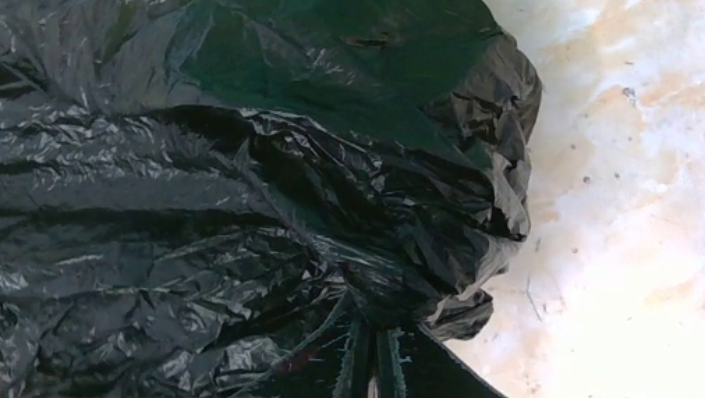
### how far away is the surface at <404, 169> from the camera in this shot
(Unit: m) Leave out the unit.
0.118

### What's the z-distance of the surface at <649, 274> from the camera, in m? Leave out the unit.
0.201

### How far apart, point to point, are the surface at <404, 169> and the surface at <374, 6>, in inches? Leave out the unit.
1.5

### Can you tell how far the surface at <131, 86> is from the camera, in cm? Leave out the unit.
14.6

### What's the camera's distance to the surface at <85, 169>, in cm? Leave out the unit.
16.3

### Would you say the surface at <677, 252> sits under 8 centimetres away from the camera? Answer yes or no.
no

